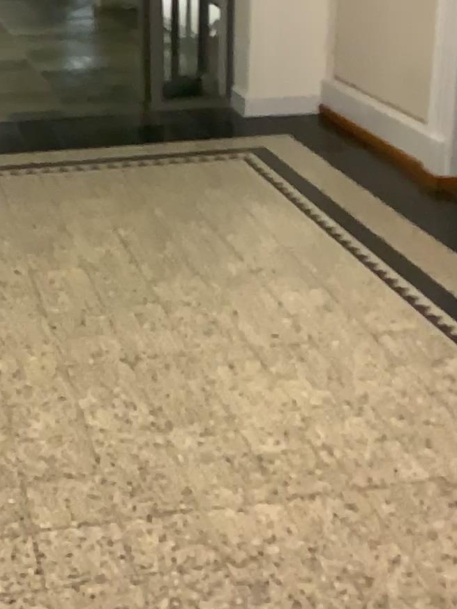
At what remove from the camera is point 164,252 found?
13.8 feet

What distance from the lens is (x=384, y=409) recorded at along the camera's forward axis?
125 inches

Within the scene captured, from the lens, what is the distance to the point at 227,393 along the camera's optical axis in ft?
10.6

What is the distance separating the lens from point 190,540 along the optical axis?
258 cm

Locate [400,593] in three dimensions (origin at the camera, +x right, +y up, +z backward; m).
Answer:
(0.35, -0.60, -2.44)

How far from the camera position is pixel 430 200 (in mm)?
4772

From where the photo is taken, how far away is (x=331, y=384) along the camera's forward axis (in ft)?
10.8

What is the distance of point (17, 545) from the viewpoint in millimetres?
2525

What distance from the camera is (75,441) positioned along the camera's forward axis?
9.68 ft

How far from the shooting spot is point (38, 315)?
3665 mm
